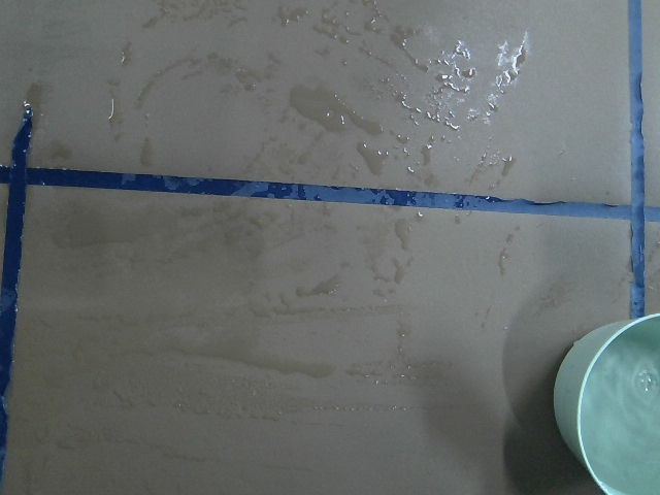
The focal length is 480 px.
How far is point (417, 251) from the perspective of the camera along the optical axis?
30.7cm

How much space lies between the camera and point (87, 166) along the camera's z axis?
0.944 ft

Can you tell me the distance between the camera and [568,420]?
283mm

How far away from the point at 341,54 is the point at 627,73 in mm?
199

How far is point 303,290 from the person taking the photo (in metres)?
0.298

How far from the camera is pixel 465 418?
1.003ft

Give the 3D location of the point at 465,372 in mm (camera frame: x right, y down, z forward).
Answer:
(86, 78, 307)

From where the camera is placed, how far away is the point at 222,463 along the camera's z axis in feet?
0.945

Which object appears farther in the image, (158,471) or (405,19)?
(405,19)

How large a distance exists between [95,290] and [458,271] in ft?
0.734

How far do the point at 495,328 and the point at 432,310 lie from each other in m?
0.043

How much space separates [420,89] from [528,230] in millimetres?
117

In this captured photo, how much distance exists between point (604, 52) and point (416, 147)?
15.2 cm

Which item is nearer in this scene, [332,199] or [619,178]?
[332,199]

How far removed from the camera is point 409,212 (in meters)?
0.308

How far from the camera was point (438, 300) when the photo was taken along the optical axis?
30.7cm

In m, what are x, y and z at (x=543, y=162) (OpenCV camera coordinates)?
(0.142, -0.059, 0.320)

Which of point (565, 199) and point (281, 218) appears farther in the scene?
point (565, 199)

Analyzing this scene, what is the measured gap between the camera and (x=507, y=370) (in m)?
0.310

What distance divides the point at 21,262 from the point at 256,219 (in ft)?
0.457

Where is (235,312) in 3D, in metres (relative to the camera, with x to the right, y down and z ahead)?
(-0.058, 0.038, 0.293)
